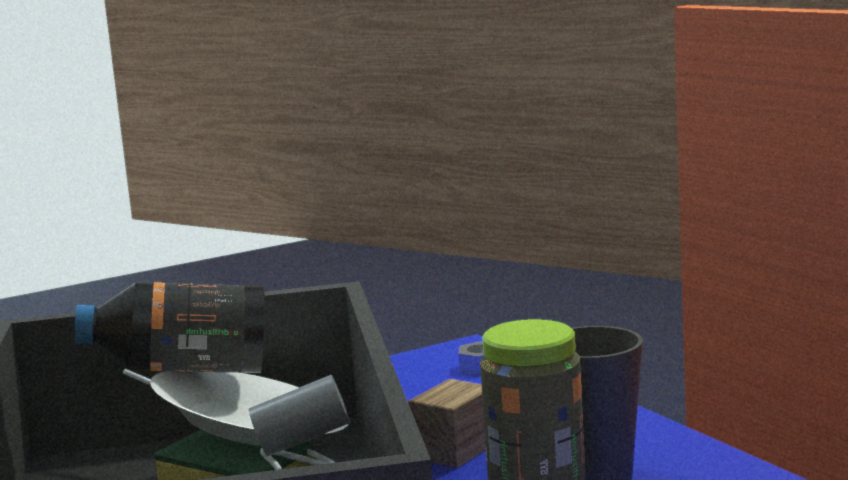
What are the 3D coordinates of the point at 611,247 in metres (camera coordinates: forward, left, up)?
(4.979, -0.691, -0.028)

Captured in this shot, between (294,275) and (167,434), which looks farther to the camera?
(294,275)

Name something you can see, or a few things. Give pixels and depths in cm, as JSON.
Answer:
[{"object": "block", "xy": [451, 421], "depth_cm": 103.9}, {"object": "jar", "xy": [532, 402], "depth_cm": 90.2}]

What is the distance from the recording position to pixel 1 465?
100.1 cm

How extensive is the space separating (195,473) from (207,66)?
5.176 meters

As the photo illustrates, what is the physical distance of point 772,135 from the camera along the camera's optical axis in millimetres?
1346

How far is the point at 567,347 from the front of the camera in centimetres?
90.8

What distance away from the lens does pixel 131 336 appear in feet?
3.304

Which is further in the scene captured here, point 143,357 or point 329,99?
point 329,99

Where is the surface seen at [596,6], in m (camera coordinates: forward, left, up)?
(4.785, -0.611, 0.827)

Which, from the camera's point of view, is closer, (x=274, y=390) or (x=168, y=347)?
(x=168, y=347)

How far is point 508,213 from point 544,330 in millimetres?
4302

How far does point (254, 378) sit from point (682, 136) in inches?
23.90

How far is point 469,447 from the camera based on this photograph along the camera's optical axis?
1058 mm

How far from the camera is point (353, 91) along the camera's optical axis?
5.544 m

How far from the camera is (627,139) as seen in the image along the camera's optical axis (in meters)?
4.834

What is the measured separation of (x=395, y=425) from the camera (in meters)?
0.819

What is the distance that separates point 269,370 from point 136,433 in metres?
0.123
